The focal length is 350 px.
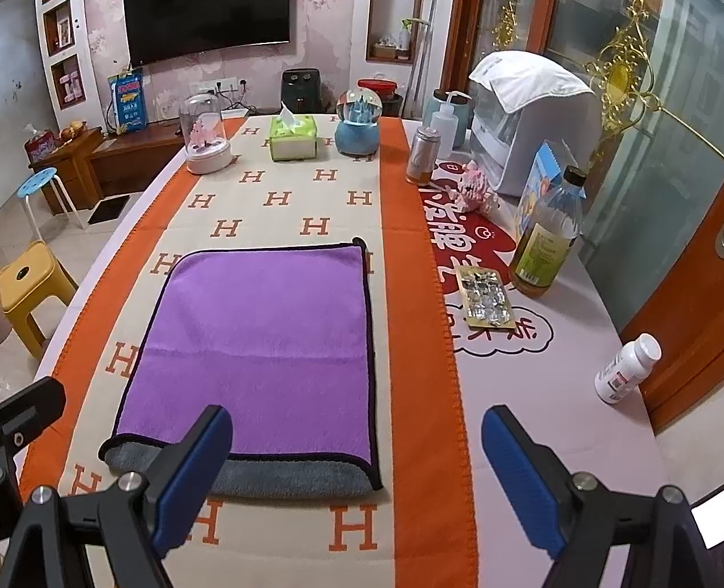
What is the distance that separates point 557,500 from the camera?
0.211ft

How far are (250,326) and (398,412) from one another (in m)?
0.204

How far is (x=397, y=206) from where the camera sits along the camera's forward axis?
2.015 feet

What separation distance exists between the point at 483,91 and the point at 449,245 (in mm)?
413

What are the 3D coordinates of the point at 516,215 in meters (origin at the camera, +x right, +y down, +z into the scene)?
(0.287, -0.149, 0.598)

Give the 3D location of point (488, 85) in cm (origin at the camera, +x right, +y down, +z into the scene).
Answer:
(25.9, -43.1, 59.3)

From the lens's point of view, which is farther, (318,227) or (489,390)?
(318,227)

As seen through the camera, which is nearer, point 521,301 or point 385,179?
point 521,301

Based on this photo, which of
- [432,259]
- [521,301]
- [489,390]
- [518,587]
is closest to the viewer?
[518,587]

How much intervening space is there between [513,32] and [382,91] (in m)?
0.927

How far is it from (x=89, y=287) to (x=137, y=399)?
25.4 cm

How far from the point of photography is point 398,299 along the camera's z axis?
1.520ft

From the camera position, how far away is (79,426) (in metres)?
0.295

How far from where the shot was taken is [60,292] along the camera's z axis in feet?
3.083

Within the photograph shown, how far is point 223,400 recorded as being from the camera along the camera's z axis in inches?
13.54

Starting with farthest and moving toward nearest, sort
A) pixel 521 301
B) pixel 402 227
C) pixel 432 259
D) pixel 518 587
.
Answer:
pixel 402 227, pixel 432 259, pixel 521 301, pixel 518 587

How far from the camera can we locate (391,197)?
63.1cm

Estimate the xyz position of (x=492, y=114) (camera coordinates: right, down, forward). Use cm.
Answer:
(28.5, -39.6, 65.7)

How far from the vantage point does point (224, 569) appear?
0.747ft

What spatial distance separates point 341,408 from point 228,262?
0.896 ft

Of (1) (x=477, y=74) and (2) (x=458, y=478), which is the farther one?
(1) (x=477, y=74)

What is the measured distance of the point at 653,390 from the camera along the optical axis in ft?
1.174

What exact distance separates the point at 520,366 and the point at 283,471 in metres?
0.305
